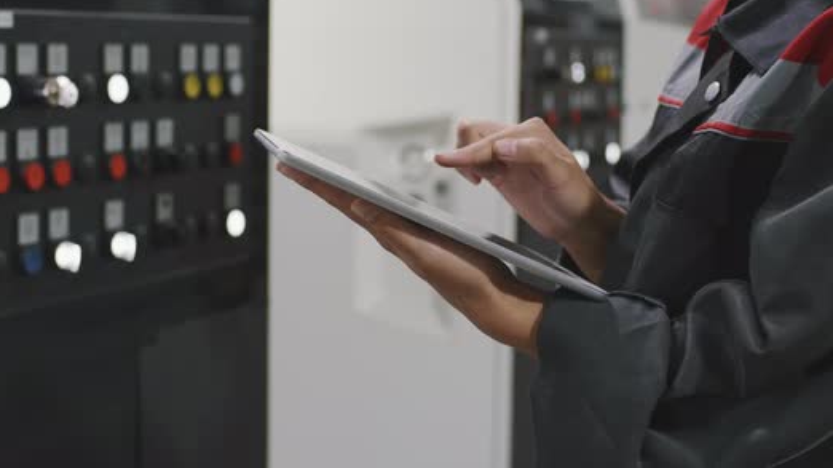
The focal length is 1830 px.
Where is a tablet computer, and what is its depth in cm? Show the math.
Location: (426, 216)
Edges: (254, 133), (602, 296)
Size in pixels = √((602 - 254)² + (296 - 133)²) = 384 px
True size ≈ 23.5 cm
Depth = focal length · true size / size in pixels = 1830 · 23.5 / 384 = 112.0 cm
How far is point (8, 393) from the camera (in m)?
1.43
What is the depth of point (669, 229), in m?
1.15
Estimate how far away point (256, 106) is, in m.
1.64
